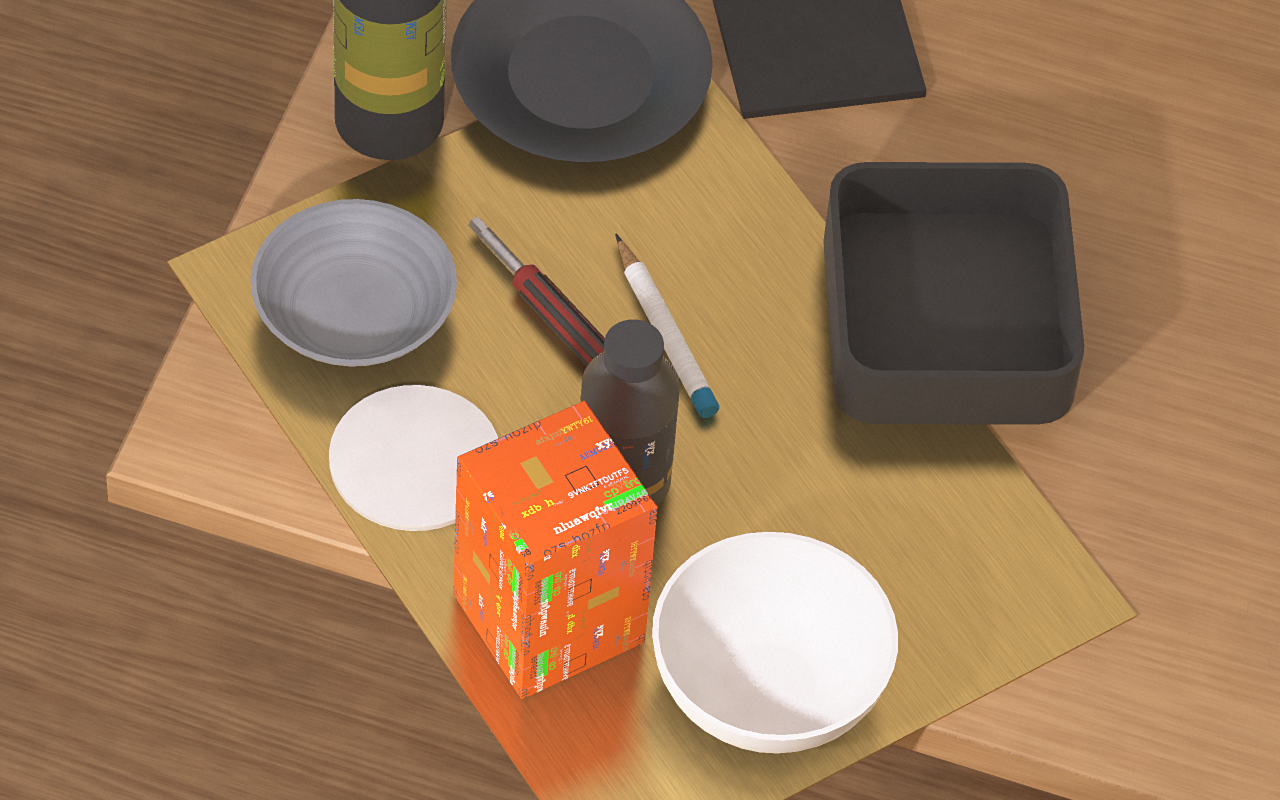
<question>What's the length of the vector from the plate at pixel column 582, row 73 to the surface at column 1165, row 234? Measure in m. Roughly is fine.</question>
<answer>approx. 0.3m</answer>
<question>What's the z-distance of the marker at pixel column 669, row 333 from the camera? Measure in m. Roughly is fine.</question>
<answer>approx. 2.5m</answer>
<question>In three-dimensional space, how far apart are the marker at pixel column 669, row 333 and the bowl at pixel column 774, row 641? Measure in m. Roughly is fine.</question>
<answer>approx. 0.2m</answer>
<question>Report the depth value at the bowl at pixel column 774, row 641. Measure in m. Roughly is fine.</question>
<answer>approx. 2.4m</answer>
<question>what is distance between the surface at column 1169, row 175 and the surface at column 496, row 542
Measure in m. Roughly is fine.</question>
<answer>approx. 0.5m</answer>
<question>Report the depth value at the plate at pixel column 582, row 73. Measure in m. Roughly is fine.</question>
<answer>approx. 2.6m</answer>
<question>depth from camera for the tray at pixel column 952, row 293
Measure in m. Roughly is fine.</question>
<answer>approx. 2.5m</answer>
